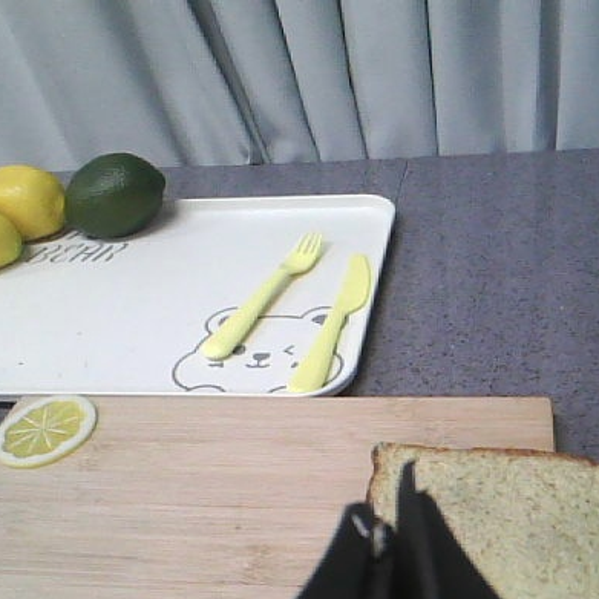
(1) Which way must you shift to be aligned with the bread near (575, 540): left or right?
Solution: Confirmed: right.
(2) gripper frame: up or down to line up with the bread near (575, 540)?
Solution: It's down in the gripper's frame.
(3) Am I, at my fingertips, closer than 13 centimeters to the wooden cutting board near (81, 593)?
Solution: no
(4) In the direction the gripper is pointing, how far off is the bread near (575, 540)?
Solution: 7.2 inches forward.
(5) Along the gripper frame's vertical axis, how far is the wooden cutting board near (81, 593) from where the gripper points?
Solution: The gripper should go 6.3 inches down.
